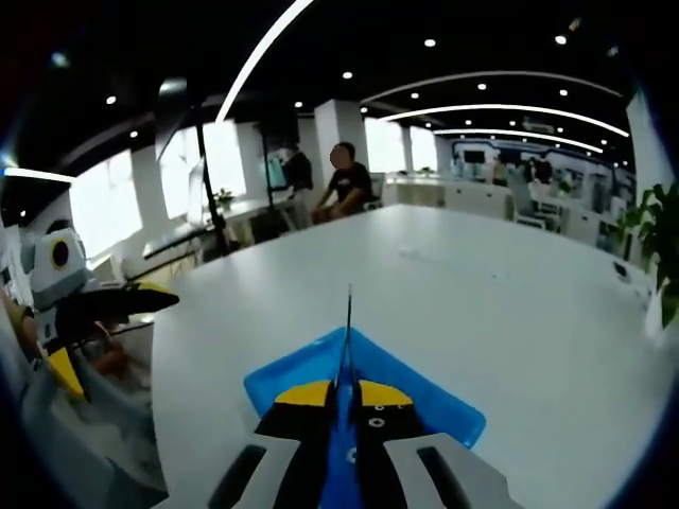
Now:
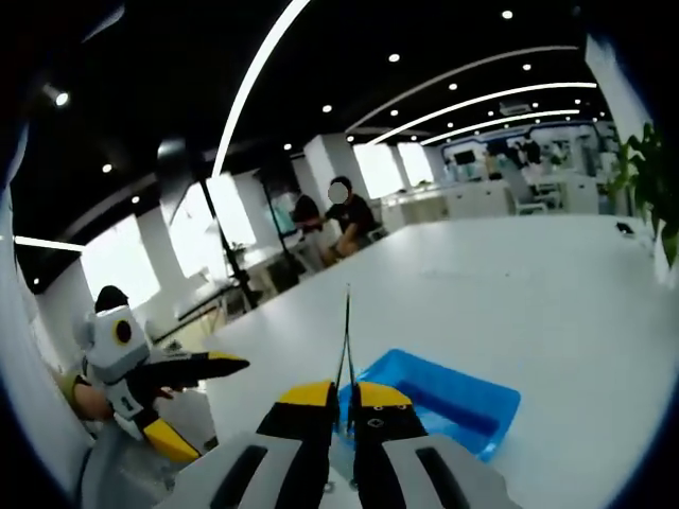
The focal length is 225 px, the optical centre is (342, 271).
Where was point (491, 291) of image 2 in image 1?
[475, 289]
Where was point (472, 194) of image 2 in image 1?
[473, 192]
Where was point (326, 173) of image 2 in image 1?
[331, 137]
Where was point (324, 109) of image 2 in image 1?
[344, 75]
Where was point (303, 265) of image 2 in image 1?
[287, 223]
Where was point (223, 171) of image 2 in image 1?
[227, 117]
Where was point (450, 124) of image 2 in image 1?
[468, 122]
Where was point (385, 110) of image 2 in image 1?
[406, 91]
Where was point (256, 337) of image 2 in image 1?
[221, 286]
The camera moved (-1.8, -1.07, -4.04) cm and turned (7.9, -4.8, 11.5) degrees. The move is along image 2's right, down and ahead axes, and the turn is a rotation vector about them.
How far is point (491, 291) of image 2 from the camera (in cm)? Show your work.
Same point in image 1: (475, 289)
Lens distortion: too large to triangulate
Depth by eye: about 36.8 cm
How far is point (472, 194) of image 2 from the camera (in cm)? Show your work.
Same point in image 1: (473, 192)
Lens distortion: too large to triangulate
Depth by eye: about 210.3 cm
